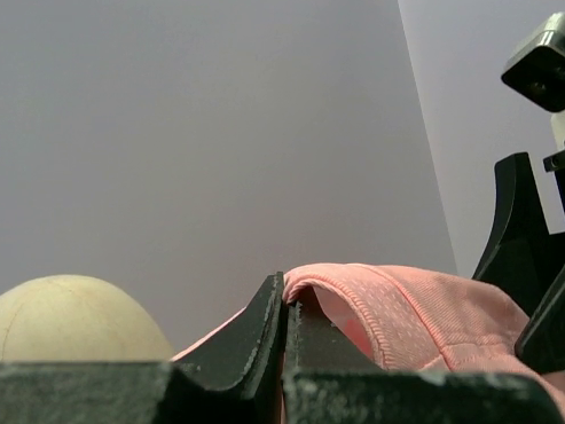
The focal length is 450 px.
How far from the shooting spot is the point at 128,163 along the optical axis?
69.1 centimetres

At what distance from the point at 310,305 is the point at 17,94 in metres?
0.654

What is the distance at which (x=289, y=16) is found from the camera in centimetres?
80.9

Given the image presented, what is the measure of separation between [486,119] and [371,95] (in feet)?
0.726

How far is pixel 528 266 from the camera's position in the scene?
0.239 meters

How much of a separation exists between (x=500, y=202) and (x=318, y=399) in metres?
0.258

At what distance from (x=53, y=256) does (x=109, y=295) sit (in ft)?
0.989

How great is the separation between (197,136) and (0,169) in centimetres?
27.4

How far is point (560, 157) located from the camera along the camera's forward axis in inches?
9.46

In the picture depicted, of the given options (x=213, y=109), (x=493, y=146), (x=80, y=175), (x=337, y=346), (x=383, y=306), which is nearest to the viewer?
(x=337, y=346)

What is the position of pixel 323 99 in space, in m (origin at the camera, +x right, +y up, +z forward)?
(0.077, 0.209, 0.842)

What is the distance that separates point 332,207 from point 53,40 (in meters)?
0.515

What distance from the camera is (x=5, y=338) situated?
0.340 meters

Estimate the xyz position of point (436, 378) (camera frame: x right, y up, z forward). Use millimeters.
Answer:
(11, -12, 32)

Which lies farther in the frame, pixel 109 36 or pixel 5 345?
pixel 109 36

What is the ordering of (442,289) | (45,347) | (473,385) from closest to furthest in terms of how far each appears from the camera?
(473,385), (442,289), (45,347)

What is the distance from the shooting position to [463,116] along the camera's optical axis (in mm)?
863

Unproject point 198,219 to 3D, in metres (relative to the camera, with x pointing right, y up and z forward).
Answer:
(-0.134, -0.013, 0.738)

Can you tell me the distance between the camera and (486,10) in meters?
0.757

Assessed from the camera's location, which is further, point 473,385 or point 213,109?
point 213,109

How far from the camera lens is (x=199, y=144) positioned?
73.9cm

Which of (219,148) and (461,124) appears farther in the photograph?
(461,124)

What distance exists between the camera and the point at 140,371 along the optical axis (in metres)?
0.034
